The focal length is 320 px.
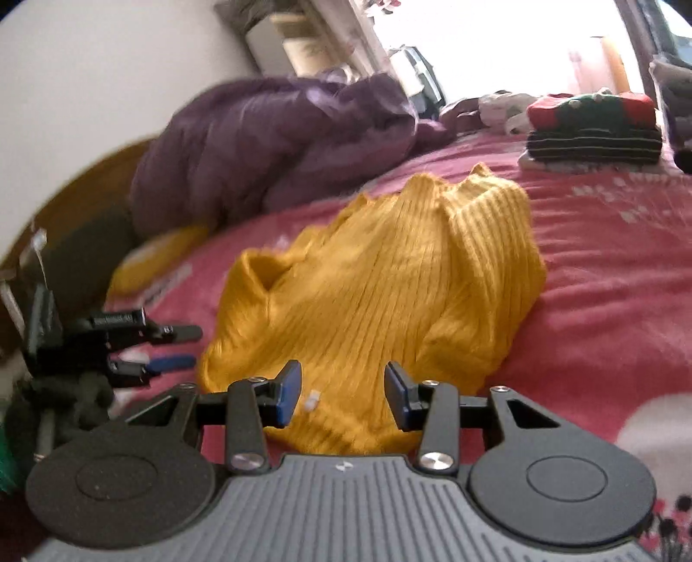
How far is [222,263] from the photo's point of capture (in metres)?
0.657

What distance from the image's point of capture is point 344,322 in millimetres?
274

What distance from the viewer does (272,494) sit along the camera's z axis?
45mm

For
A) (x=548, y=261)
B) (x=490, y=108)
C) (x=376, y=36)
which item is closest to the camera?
(x=548, y=261)

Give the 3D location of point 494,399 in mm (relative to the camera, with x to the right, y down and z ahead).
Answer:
(45, 32, 83)

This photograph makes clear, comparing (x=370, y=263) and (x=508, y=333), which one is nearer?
(x=508, y=333)

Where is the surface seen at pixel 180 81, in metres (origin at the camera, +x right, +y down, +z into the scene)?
(-0.992, -1.292, 1.483)

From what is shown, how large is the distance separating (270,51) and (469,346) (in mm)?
2382

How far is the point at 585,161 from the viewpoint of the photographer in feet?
1.005

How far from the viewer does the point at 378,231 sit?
0.392 meters

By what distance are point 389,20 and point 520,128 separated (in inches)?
121.13

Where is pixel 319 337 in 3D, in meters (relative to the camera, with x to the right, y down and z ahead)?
(-0.019, 0.039, 0.273)

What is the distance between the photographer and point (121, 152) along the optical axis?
1221 mm

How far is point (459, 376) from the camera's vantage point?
18.6 centimetres

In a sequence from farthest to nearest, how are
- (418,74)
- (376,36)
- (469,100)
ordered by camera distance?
(418,74)
(376,36)
(469,100)

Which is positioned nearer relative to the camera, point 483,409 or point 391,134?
point 483,409

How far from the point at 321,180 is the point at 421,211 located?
447 mm

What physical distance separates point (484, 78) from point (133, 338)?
3.686 metres

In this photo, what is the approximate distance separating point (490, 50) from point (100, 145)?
350.6 centimetres

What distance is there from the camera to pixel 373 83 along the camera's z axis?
0.786 m

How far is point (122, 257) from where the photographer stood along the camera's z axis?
115.8cm

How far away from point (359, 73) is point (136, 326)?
7.592ft

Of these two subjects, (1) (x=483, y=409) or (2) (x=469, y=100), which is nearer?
(1) (x=483, y=409)
